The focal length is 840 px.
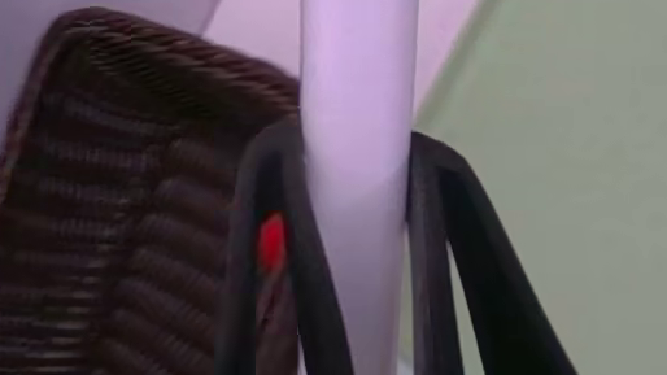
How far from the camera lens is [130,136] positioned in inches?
19.01

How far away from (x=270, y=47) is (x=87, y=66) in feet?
0.368

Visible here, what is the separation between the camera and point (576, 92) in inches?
15.70

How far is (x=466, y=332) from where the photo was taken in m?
0.406

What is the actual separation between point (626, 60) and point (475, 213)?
0.317 m

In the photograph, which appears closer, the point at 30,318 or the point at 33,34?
the point at 33,34

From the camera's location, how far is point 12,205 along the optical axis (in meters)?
0.445

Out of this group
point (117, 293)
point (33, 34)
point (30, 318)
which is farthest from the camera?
point (117, 293)

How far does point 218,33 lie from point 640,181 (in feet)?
0.888

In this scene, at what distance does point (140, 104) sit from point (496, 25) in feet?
0.670

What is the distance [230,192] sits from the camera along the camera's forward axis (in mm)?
486

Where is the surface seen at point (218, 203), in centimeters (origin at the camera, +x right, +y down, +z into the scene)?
(-6.8, 0.9, 48.9)

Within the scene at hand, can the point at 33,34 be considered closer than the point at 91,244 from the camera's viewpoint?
Yes

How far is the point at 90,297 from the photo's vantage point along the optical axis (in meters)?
0.503

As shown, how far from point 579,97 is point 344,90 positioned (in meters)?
0.314

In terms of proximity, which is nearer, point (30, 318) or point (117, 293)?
point (30, 318)

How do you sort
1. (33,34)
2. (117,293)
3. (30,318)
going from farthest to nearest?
1. (117,293)
2. (30,318)
3. (33,34)

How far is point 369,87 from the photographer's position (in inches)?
4.16

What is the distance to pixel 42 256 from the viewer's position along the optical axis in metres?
0.472

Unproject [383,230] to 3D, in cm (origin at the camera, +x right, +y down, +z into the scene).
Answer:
(0.7, 0.6, 11.6)

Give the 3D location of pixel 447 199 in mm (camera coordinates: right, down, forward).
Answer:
(14, 1, 105)

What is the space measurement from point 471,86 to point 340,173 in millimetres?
325

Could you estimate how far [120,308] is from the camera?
515mm
